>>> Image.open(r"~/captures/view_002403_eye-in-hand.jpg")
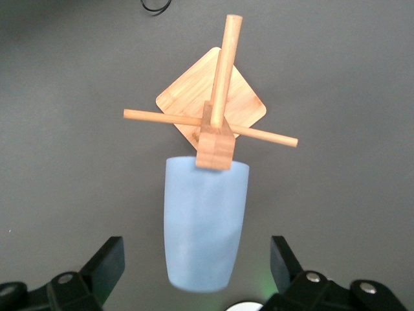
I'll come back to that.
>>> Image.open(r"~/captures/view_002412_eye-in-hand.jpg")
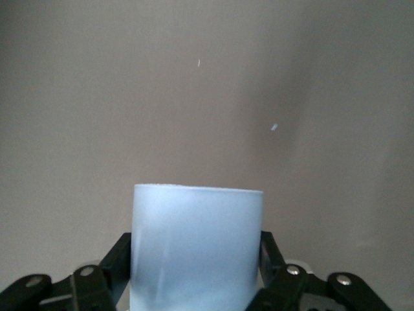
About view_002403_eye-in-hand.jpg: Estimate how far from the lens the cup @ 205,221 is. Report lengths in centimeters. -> 19.9 centimetres or so.
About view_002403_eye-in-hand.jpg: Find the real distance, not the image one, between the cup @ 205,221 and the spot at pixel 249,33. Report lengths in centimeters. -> Roughly 38.9 centimetres in a straight line.
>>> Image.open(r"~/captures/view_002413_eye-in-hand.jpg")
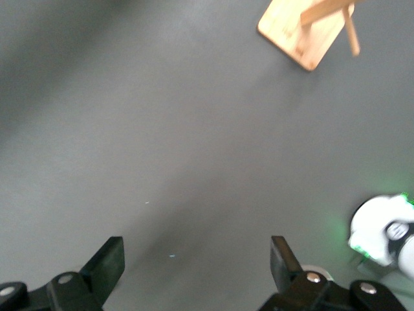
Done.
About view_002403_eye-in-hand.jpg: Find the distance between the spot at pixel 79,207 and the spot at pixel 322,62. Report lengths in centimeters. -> It's about 59.0 centimetres.
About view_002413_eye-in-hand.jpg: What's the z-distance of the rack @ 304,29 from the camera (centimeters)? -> The rack @ 304,29 sits about 52.5 centimetres away.
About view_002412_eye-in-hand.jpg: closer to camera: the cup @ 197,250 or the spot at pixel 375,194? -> I'd say the cup @ 197,250.
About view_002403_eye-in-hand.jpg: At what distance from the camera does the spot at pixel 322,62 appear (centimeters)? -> The depth is 47.5 centimetres.
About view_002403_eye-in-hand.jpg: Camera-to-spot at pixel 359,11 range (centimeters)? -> The camera is 45.2 centimetres from the spot at pixel 359,11.
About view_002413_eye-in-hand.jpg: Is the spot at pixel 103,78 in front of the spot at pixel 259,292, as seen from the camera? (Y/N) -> Y.
